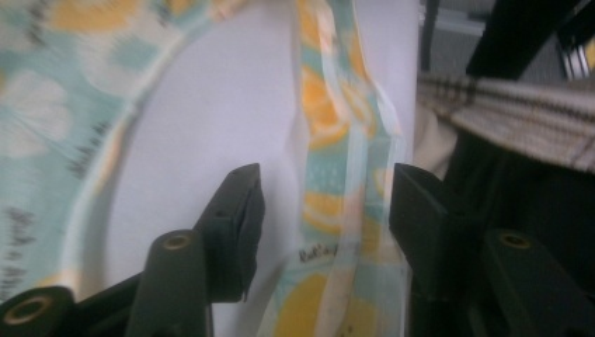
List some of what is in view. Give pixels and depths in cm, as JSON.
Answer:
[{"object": "strap", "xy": [336, 204], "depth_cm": 11.3}]

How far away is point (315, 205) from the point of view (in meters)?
0.114

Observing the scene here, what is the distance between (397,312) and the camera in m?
0.091

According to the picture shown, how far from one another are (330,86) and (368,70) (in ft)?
0.076

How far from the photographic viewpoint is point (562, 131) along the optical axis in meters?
0.189

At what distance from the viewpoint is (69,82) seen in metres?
0.119

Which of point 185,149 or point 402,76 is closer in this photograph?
point 185,149

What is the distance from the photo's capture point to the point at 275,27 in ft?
0.500

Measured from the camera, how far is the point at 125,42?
13.2 cm

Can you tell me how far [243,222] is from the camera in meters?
0.076

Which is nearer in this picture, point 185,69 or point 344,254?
point 344,254

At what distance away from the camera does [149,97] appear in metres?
0.129

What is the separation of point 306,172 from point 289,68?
0.176 ft

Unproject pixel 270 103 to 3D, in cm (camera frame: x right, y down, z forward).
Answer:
(-1.2, -2.9, 13.5)

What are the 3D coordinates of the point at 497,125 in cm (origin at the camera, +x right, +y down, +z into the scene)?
(14.3, -3.1, 21.7)

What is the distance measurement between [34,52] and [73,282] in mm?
98

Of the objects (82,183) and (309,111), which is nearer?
(82,183)
